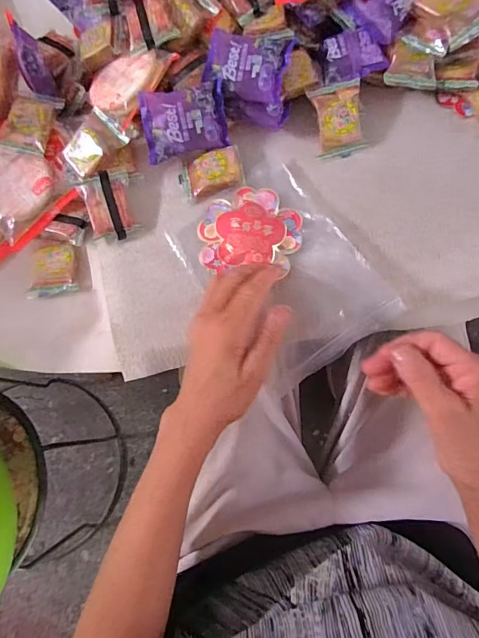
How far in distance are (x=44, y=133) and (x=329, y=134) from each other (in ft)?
0.927

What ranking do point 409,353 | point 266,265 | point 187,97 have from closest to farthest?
point 409,353, point 266,265, point 187,97

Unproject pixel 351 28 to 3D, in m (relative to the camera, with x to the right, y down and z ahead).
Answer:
(0.109, -0.283, 0.402)

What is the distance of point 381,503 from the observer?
15.39 inches

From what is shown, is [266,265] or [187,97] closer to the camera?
[266,265]

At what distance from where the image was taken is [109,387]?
2.835 ft

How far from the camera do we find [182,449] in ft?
1.029

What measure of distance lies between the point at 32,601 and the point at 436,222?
0.930m

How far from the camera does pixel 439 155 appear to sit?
41.8 centimetres

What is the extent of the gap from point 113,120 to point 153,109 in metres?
0.043

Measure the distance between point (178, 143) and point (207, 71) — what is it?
0.251ft

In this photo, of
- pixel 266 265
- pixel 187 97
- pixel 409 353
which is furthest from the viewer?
pixel 187 97

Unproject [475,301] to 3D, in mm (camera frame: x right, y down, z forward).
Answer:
(223, -16, 389)

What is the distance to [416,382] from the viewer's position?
304 mm

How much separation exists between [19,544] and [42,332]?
0.301 metres

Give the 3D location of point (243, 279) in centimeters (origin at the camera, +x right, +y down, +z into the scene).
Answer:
(0.4, -3.2, 33.5)

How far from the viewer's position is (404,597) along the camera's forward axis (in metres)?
0.331

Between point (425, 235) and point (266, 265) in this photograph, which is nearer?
point (266, 265)

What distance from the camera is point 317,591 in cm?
34.6

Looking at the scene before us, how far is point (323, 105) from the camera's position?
0.404 metres

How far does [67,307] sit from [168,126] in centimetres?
20.2

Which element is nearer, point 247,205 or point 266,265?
point 266,265

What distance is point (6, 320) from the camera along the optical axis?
41.6cm
